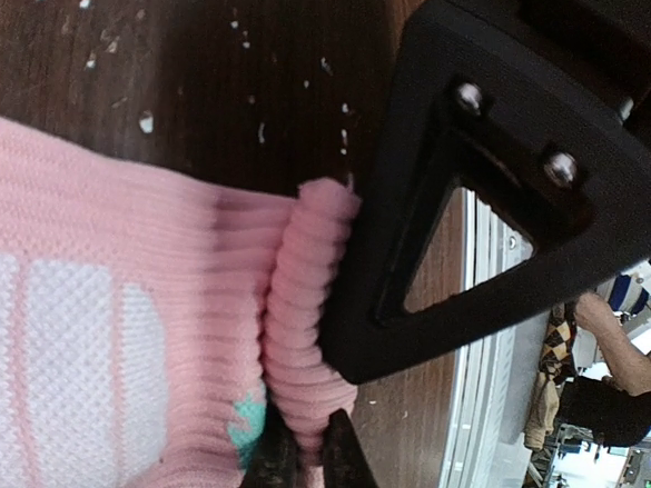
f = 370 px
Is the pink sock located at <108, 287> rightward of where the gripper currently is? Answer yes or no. no
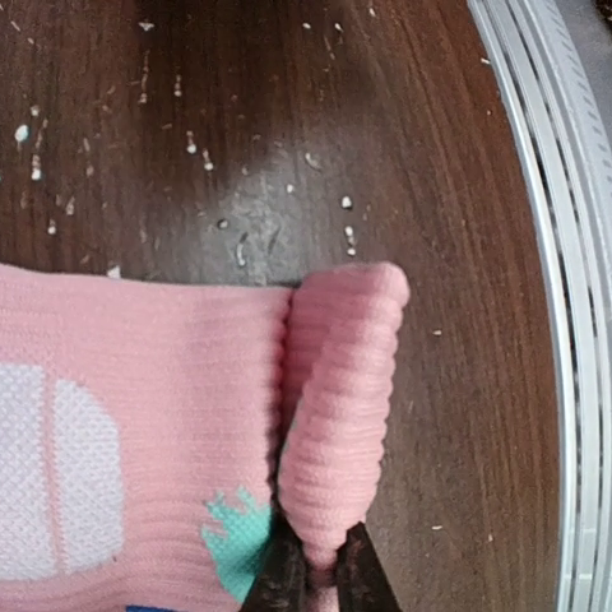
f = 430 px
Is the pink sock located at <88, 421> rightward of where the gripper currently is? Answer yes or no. no
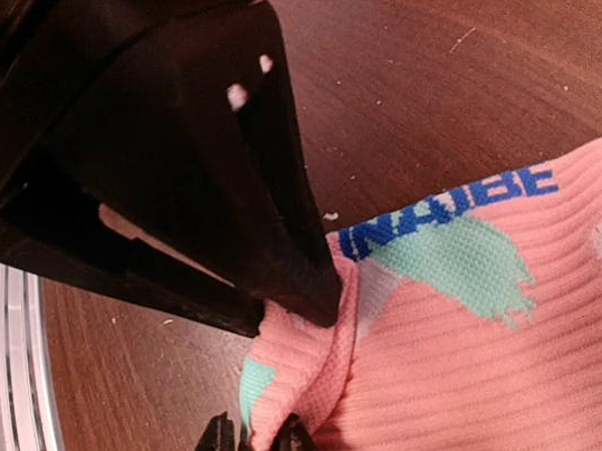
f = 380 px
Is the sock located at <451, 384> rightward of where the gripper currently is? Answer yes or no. yes
